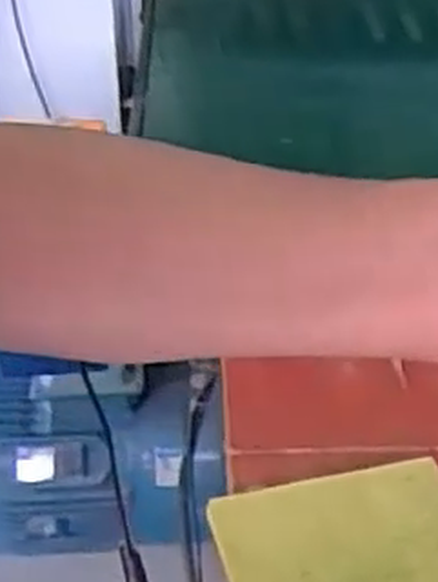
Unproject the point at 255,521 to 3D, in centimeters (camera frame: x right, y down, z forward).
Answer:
(2.4, 14.7, 66.0)

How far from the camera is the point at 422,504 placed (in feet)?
2.18

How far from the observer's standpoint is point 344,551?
631mm

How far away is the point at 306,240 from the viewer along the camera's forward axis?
0.34m

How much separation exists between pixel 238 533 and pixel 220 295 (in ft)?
1.11

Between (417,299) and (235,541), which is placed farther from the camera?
(235,541)

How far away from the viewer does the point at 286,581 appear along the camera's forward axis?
61.5cm

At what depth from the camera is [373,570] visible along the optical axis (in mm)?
615

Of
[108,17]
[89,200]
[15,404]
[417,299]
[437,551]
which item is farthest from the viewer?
[108,17]

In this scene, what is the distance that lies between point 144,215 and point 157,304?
1.29 inches

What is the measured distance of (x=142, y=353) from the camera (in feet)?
1.25

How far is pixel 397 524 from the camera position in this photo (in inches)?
25.51

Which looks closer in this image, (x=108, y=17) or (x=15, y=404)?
(x=15, y=404)

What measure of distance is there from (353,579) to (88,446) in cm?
88.3

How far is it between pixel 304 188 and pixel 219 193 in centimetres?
3.0

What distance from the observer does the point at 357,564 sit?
0.62m

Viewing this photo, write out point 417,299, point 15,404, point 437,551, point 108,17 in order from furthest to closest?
point 108,17, point 15,404, point 437,551, point 417,299

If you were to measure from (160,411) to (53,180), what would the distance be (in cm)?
110.4

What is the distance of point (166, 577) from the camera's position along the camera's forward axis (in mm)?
1484

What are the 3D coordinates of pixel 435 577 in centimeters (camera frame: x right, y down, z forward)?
(12.9, 17.0, 60.7)

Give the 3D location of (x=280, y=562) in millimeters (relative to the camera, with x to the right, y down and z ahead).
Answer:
(38, 166, 629)

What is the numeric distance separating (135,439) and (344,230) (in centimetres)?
116.1
